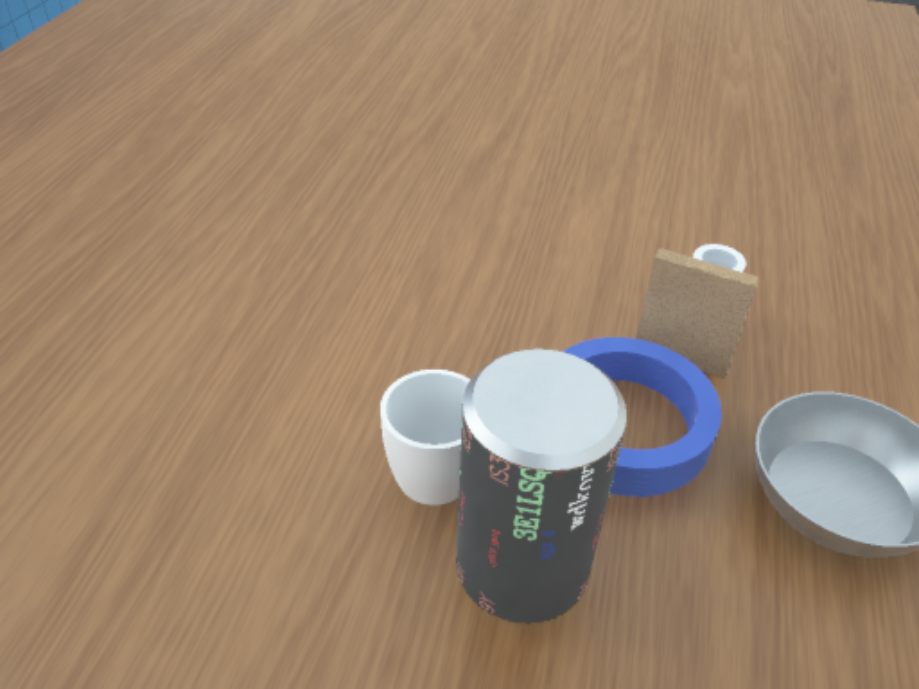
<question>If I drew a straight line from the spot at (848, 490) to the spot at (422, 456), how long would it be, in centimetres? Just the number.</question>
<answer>23</answer>
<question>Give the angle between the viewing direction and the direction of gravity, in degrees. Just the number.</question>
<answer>47</answer>
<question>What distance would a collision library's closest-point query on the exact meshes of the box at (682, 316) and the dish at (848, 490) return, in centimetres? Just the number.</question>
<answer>5</answer>
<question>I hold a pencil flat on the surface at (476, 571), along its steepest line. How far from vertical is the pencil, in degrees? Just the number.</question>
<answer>0</answer>
